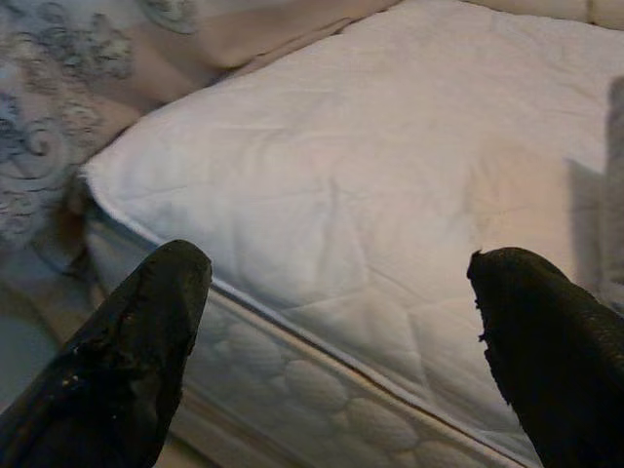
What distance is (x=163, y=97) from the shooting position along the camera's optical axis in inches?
19.80

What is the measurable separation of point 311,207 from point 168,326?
315 mm

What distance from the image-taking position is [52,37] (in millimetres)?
381

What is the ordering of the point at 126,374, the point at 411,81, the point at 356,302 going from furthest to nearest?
the point at 411,81
the point at 356,302
the point at 126,374

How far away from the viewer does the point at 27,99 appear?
0.352m

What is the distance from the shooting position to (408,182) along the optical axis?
418 millimetres

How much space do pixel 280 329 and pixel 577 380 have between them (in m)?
0.333

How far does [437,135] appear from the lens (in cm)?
50.5

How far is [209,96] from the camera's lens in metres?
0.518

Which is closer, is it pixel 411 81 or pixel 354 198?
pixel 354 198

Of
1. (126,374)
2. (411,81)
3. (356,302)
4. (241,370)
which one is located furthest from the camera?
(411,81)

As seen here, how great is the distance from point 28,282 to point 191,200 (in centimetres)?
26.8

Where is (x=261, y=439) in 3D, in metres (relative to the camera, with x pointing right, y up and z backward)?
(-0.063, -0.273, -0.525)

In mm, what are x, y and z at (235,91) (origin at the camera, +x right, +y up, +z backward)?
(-100, 189, -536)

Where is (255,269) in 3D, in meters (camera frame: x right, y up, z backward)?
(-0.050, -0.035, -0.369)

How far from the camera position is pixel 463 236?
0.367 metres

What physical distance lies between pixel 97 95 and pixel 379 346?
386 millimetres

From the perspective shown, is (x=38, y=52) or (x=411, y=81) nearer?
(x=38, y=52)

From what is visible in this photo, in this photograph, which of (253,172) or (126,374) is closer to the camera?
(126,374)

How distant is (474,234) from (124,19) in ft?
1.425

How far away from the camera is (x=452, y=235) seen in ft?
1.205

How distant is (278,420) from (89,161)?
357 millimetres

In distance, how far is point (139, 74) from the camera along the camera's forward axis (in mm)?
471
